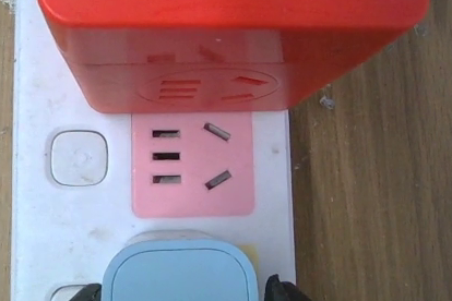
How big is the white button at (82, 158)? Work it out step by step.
True span: about 1.5 cm
Edges: (50, 158), (107, 158)
Span in the image = 107 - 50 = 57 px
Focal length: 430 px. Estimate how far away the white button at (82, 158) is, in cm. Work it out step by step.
Depth = focal length * true span / span in the image = 430 * 1.5 / 57 = 11.3 cm
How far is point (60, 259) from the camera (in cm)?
11.2
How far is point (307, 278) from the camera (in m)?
0.148
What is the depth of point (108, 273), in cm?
7.5
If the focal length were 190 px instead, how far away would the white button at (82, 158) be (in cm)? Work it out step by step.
Depth = focal length * true span / span in the image = 190 * 1.5 / 57 = 5.0 cm
